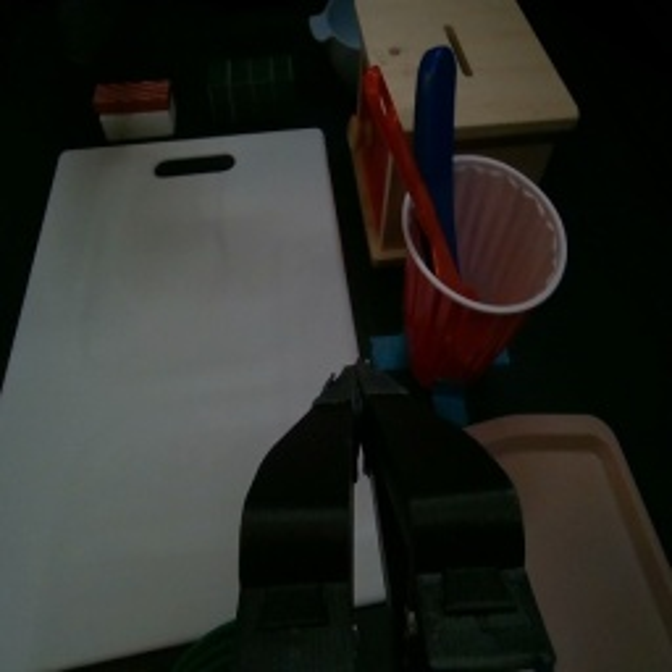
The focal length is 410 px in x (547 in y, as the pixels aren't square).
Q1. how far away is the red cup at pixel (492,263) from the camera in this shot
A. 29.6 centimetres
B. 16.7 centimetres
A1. A.

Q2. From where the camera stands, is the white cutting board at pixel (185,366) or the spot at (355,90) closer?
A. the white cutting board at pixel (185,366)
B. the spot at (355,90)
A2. A.

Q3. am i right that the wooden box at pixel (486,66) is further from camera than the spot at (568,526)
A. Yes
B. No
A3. A.

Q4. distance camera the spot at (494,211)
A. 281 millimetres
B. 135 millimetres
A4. A.

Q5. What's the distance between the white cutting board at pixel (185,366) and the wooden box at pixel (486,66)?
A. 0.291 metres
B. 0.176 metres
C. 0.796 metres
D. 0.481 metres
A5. A.

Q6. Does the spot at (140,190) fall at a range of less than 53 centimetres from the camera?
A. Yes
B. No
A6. A.

